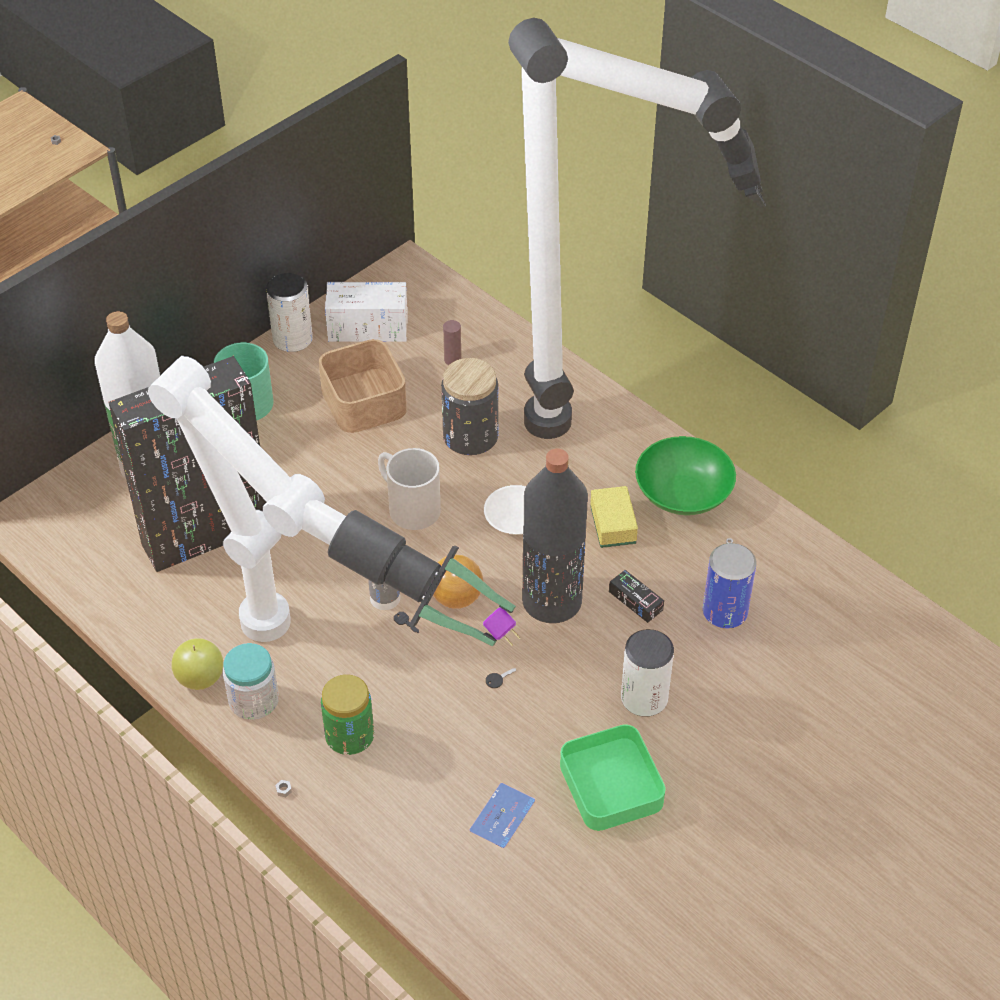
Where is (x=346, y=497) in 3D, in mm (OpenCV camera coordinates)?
(-235, -4, 2808)

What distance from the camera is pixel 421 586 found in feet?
7.50

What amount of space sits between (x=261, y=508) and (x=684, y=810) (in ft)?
2.55

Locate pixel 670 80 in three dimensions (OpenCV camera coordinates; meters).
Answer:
(0.225, -0.554, 2.419)

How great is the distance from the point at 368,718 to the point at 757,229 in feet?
5.61

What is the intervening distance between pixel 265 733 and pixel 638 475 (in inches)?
27.36

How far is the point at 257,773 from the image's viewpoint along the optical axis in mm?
2485

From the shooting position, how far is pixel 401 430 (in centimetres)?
289.9

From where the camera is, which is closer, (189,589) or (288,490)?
(288,490)

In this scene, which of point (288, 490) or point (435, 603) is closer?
point (288, 490)

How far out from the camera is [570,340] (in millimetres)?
4064

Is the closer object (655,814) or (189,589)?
(655,814)

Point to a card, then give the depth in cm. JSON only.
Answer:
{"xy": [502, 815], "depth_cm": 244.1}

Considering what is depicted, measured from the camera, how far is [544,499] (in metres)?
2.47

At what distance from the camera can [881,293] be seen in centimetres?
360.0

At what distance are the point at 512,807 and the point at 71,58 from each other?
2597mm

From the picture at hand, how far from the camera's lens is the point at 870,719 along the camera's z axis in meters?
2.54

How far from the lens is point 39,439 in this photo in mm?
2787
